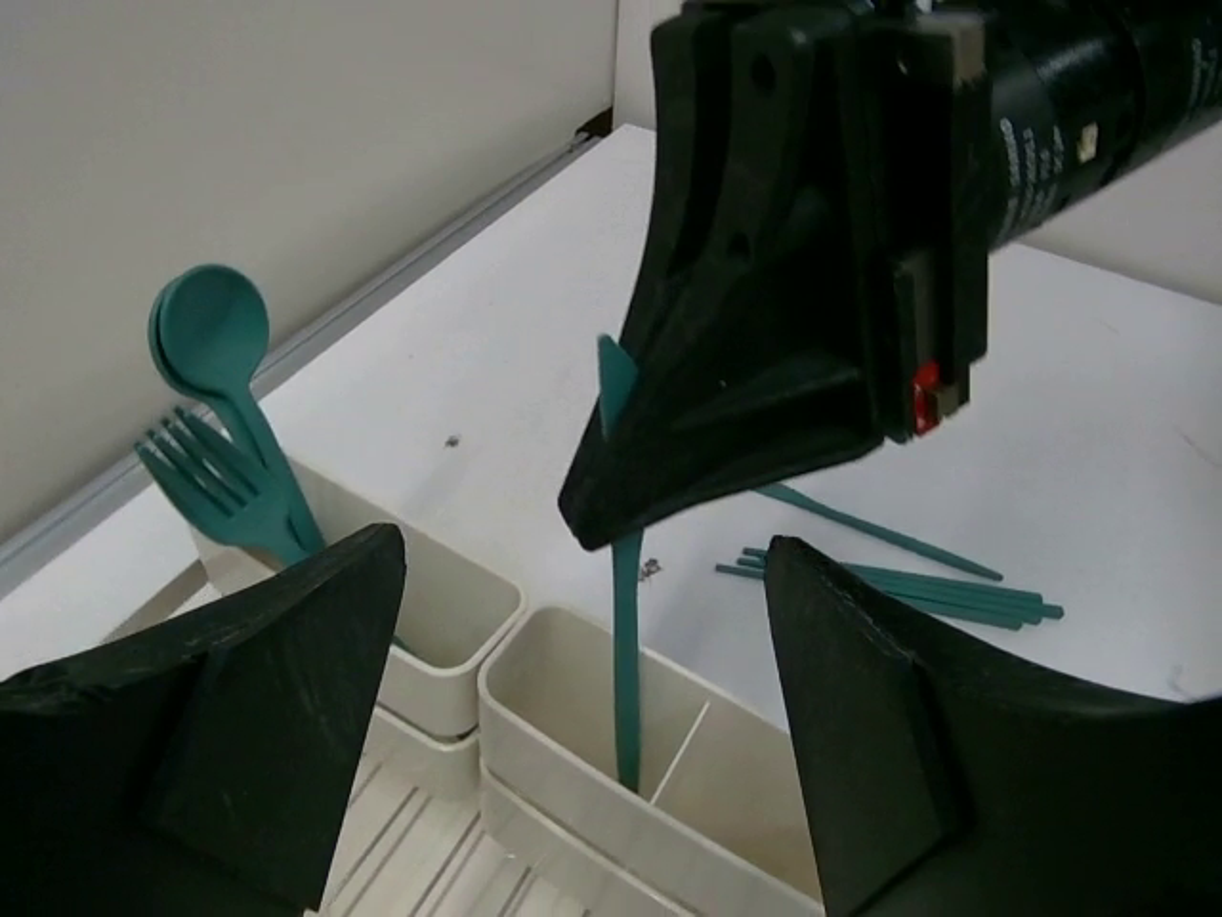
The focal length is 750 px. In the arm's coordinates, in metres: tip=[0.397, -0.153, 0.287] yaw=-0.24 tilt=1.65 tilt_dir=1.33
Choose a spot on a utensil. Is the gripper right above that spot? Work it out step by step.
Utensil: pixel (210, 329)
Going straight down, the gripper lands at: (579, 905)
Gap right in the picture ~ -0.135 m
Gap up in the picture ~ 0.123 m
Picture right, in the arm's axes = (cos(yaw), sin(yaw)) = (cos(-0.24), sin(-0.24)) = (0.971, -0.238)
Picture up, in the arm's axes = (-sin(yaw), cos(yaw)) = (0.238, 0.971)
Move = gap right * picture right + gap up * picture up = -0.135 * (0.971, -0.238) + 0.123 * (0.238, 0.971) = (-0.102, 0.152) m
Goal = tip + move = (0.397, -0.153) + (-0.102, 0.152) = (0.295, -0.001) m
Distance to move = sqrt((-0.102)**2 + 0.152**2) = 0.183 m
Lined up (within 0.02 m)? 0.183 >= 0.02, so no
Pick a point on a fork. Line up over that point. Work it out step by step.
Fork: pixel (218, 488)
Going straight down, the gripper lands at: (579, 905)
Gap right in the picture ~ -0.108 m
Gap up in the picture ~ 0.054 m
Picture right, in the arm's axes = (cos(yaw), sin(yaw)) = (cos(-0.24), sin(-0.24)) = (0.971, -0.238)
Picture up, in the arm's axes = (-sin(yaw), cos(yaw)) = (0.238, 0.971)
Move = gap right * picture right + gap up * picture up = -0.108 * (0.971, -0.238) + 0.054 * (0.238, 0.971) = (-0.092, 0.078) m
Goal = tip + move = (0.397, -0.153) + (-0.092, 0.078) = (0.305, -0.075) m
Distance to move = sqrt((-0.092)**2 + 0.078**2) = 0.121 m
Lined up to begin with (within 0.02 m)? 0.121 >= 0.02, so no
